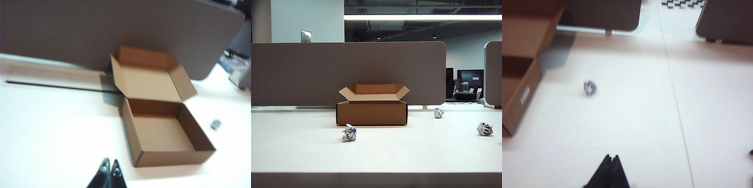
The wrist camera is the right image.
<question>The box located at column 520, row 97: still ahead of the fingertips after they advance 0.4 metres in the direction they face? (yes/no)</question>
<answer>No.</answer>
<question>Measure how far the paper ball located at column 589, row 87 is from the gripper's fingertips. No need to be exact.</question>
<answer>0.36 metres.</answer>
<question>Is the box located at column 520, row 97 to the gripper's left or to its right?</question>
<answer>Left.</answer>
